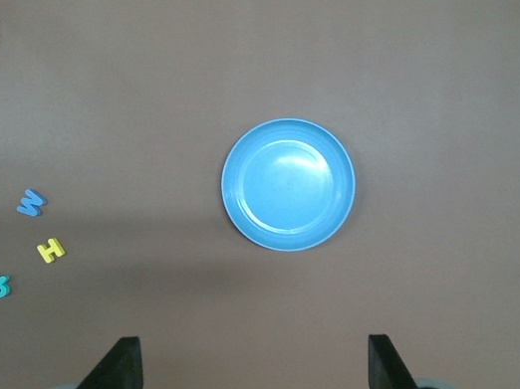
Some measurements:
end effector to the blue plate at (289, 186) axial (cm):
43
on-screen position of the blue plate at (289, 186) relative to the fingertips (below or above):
above
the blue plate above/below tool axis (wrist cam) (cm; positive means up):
+3
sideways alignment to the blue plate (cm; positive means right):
+3
